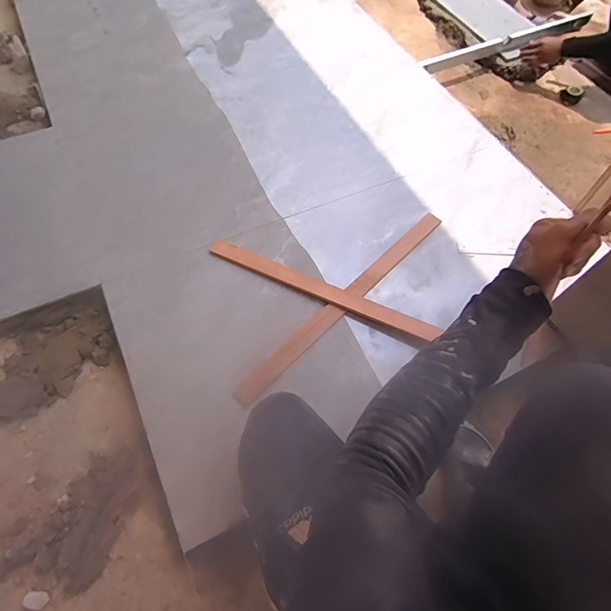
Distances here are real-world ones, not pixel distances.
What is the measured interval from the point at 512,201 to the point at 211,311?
89.3 centimetres

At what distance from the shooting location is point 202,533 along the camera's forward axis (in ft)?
2.364

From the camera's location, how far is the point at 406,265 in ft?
3.306

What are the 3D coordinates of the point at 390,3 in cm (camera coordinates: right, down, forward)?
(41.8, -148.9, 199.3)

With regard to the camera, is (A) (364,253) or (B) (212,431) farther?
(A) (364,253)

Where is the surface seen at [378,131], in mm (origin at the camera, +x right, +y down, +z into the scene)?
(230, -548, 1274)

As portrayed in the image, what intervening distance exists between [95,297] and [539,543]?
94.0cm

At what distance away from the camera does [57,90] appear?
1285mm

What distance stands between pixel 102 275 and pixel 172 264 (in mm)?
165

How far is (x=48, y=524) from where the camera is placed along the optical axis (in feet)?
2.402

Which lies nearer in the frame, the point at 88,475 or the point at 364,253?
the point at 88,475

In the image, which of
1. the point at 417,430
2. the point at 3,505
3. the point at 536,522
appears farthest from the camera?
the point at 3,505

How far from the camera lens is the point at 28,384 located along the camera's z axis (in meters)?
0.839

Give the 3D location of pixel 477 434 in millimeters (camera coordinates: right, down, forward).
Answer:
(359, 271, 845)

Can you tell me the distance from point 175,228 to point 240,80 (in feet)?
2.159

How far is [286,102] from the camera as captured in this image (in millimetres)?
1307

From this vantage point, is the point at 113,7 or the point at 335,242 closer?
the point at 335,242

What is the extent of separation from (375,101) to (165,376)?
1128mm

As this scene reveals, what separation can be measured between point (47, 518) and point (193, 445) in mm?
285

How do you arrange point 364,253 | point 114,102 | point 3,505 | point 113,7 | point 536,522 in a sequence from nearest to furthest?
point 536,522
point 3,505
point 364,253
point 114,102
point 113,7

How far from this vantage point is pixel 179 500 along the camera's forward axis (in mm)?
737

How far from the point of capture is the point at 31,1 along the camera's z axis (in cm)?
152.7

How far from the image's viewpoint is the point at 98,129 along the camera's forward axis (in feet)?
3.950
